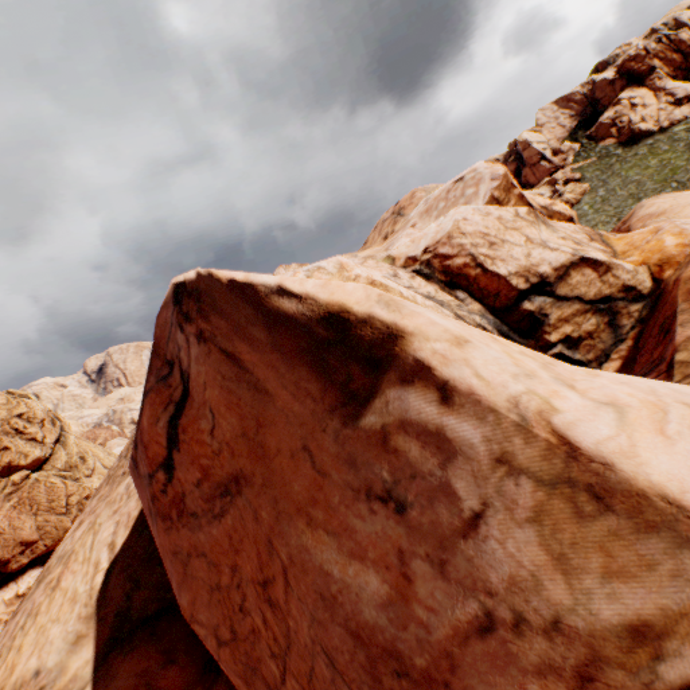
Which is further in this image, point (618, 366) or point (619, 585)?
point (618, 366)

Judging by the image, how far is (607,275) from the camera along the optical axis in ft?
53.1

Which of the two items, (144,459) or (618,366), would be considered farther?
(618,366)

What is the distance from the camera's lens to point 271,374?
516 cm

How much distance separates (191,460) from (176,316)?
2.26 metres

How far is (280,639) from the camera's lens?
5.79 metres

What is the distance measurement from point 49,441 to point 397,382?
67.1 m

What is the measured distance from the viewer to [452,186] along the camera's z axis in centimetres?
2321

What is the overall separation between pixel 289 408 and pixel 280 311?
115 centimetres

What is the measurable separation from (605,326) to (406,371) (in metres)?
15.2

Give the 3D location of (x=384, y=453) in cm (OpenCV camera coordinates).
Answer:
(37, 108, 423)

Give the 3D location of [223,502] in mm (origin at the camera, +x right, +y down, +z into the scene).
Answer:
(-1809, 2344, 6235)

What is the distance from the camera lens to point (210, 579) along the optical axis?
22.7 ft

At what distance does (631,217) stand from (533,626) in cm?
3038

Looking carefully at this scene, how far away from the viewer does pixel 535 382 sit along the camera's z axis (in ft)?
12.9

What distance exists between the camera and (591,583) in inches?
134

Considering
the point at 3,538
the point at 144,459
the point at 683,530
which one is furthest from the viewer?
the point at 3,538

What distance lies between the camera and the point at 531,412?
369cm

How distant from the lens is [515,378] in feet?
12.9

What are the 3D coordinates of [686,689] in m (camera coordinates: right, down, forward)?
(2.53, 2.56, 3.21)

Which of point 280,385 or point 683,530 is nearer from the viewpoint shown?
point 683,530

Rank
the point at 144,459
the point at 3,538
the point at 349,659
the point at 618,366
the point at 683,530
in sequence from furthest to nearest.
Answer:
the point at 3,538 → the point at 618,366 → the point at 144,459 → the point at 349,659 → the point at 683,530

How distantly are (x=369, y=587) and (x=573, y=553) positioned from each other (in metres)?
1.99
